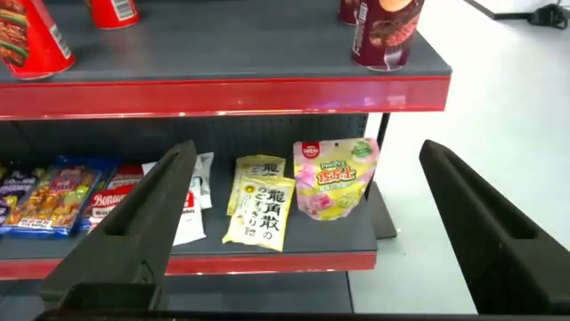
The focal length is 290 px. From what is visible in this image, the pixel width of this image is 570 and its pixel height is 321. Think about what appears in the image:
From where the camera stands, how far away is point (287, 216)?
2.261 feet

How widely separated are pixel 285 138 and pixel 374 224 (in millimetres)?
639

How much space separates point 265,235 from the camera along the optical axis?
0.637 metres

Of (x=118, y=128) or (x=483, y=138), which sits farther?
(x=483, y=138)

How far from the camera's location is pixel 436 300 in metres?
1.041

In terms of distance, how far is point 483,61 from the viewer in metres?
2.119

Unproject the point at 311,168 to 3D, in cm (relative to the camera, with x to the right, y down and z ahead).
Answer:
(5.1, 1.2, 59.4)

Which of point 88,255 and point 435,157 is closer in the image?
point 88,255

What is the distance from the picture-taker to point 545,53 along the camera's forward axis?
7.245 ft

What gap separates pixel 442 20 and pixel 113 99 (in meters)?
2.955

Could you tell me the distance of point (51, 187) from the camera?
2.379ft

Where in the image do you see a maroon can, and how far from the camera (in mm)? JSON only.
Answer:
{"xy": [384, 32], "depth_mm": 300}

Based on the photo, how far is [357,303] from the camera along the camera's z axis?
1026 mm

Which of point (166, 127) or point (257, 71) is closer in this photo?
point (257, 71)

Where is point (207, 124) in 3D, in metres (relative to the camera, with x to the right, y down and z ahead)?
(-0.203, -0.097, 0.758)

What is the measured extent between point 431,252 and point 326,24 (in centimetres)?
104.4

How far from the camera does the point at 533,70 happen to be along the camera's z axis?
205.3 cm

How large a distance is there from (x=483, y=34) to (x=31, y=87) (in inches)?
117.43
